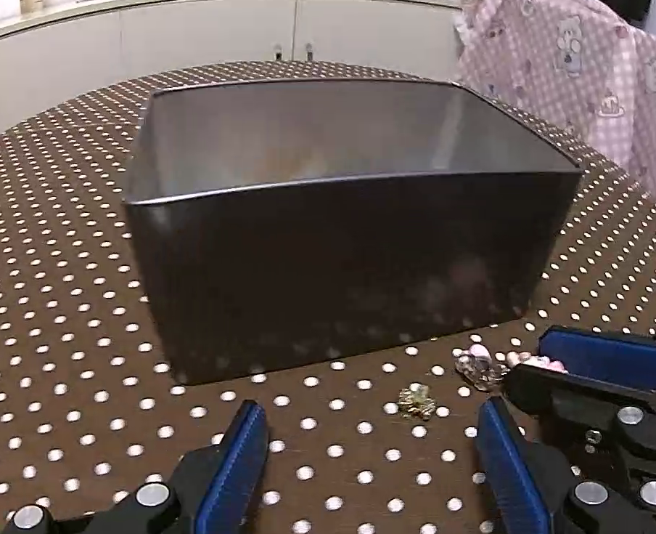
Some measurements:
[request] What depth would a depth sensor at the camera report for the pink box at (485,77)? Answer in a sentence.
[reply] I can't spot any pink box.
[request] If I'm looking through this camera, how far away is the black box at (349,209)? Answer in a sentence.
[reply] It's about 11.2 cm away.
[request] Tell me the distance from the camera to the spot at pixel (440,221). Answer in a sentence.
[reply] The spot at pixel (440,221) sits about 12.3 cm away.
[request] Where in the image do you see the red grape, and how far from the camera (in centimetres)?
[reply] I can't tell, because I don't see any red grape.
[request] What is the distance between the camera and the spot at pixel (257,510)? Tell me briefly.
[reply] Depth: 10.6 cm.
